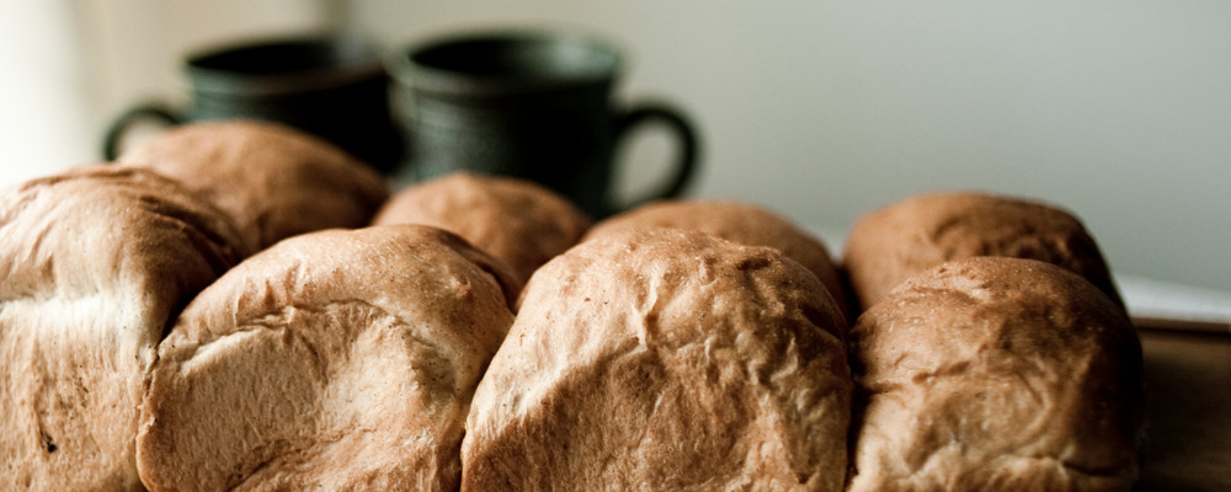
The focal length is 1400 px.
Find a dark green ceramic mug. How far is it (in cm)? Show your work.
Position in the image: (528, 113)
Edges: (390, 71), (696, 155)
Span in pixels = √((696 − 390)² + (155 − 71)²) = 317 px
True span ≈ 11.7 cm
Distance = focal length × true span / span in pixels = 1400 × 11.7 / 317 = 51.7 cm
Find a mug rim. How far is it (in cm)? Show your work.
Position in the image: (504, 83)
Edges: (390, 68), (622, 58)
Span in pixels = √((622 − 390)² + (68 − 58)²) = 232 px
True span ≈ 8.7 cm
Distance = focal length × true span / span in pixels = 1400 × 8.7 / 232 = 52.5 cm
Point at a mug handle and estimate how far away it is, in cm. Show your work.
Position in the image: (683, 146)
Edges: (650, 103), (676, 196)
Span in pixels = √((676 − 650)² + (196 − 103)²) = 97 px
True span ≈ 3.8 cm
Distance = focal length × true span / span in pixels = 1400 × 3.8 / 97 = 54.8 cm
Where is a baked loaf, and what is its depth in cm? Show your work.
Position in the image: (965, 236)
Edges: (847, 244), (1093, 239)
Span in pixels = √((1093 − 847)² + (244 − 239)²) = 246 px
True span ≈ 6.7 cm
Distance = focal length × true span / span in pixels = 1400 × 6.7 / 246 = 38.1 cm
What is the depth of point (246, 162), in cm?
41.7
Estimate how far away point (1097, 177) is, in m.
0.621
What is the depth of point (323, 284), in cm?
34.4
